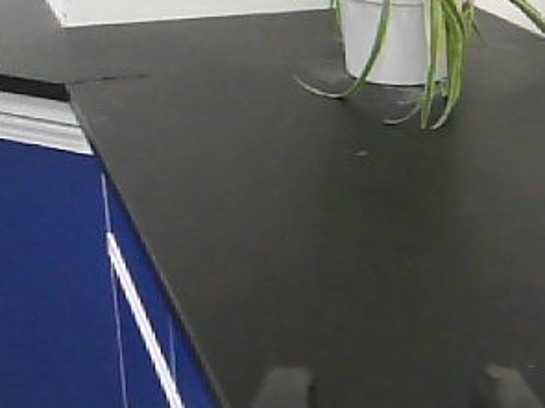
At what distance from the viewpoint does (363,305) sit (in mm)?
683

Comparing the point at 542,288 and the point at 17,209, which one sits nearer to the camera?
the point at 542,288

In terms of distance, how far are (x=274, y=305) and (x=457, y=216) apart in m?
0.223

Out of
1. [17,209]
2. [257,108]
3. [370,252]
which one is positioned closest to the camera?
[370,252]

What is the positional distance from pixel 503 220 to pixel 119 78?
602mm

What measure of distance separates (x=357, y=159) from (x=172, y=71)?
0.387 metres

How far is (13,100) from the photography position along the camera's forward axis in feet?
4.175

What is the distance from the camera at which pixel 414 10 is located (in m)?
1.129

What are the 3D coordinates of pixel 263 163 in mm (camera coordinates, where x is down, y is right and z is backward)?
(-42, -9, -944)

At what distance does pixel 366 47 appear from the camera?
117.9 centimetres

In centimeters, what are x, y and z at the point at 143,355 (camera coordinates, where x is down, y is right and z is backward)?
(19.1, -16.1, -118.6)

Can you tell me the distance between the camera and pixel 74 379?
4.792ft

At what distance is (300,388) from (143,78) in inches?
44.67

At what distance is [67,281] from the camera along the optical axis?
137.2cm

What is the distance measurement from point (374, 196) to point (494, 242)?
0.141 m

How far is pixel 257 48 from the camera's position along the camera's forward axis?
1.341 meters

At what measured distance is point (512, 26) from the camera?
145.9cm

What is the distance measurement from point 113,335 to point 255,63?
1.472ft

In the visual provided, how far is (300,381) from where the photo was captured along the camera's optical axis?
115 mm

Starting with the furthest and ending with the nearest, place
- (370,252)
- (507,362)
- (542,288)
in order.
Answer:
(370,252) > (542,288) > (507,362)

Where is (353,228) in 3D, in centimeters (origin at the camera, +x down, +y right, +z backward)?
(2.1, 7.1, -80.7)

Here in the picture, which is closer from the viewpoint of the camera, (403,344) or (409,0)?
(403,344)

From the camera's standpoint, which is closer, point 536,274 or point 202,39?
point 536,274
